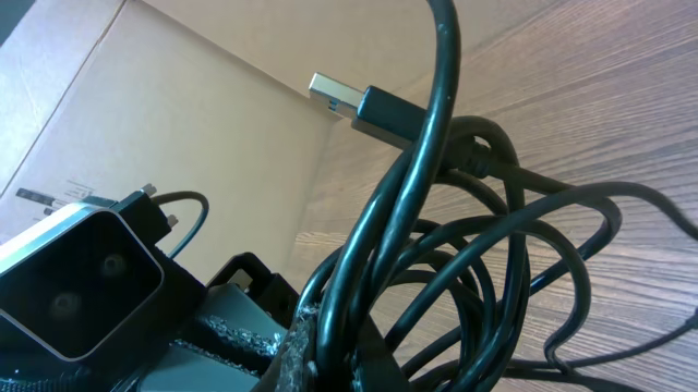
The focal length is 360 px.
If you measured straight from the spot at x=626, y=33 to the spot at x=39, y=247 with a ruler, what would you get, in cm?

~56.3 centimetres

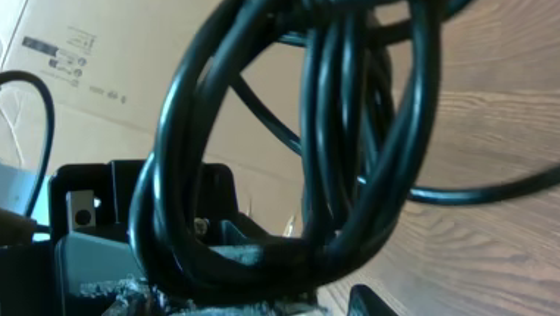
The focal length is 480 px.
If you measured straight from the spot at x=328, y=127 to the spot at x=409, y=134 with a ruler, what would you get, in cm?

~1.7 centimetres

